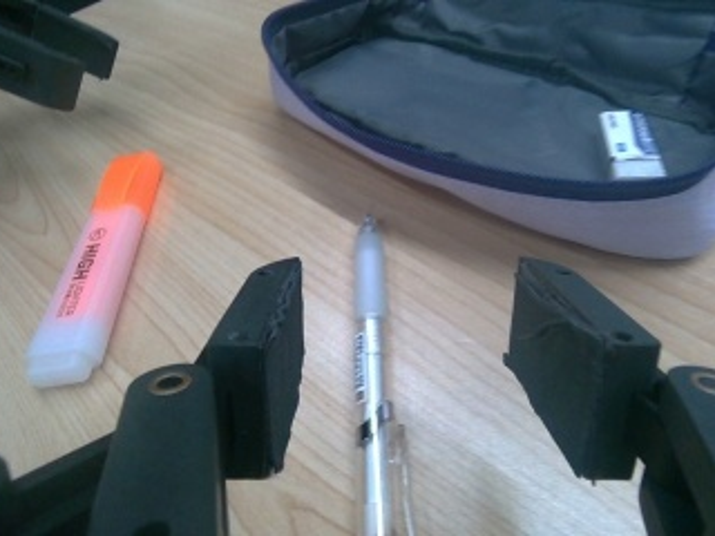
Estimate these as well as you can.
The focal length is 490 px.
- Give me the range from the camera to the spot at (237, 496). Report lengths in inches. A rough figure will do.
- 6 in or so.
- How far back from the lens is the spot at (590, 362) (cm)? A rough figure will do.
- The depth is 7 cm.
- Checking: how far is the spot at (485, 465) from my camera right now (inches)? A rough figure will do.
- The spot at (485, 465) sits about 5 in away.
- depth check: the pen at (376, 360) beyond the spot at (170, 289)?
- No.
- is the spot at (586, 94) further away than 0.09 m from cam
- Yes.
